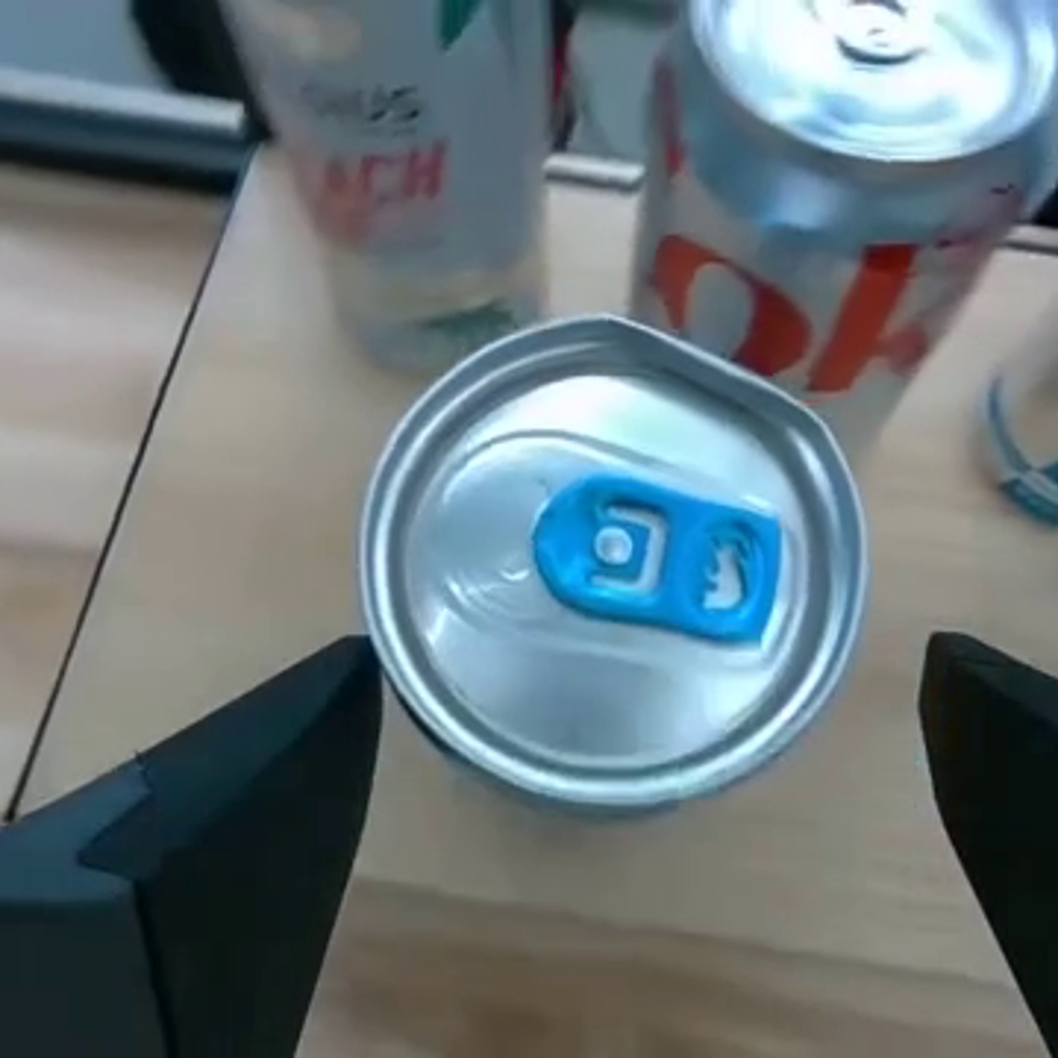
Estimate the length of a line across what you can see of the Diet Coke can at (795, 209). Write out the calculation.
Real size ≈ 5.7 cm
Endpoints: (644, 194), (1006, 231)
Size in pixels = sqrt((1006 - 644)^2 + (231 - 194)^2) = 364 px
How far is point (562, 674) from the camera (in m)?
0.093
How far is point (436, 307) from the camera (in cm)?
21.8
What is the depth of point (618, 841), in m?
0.213
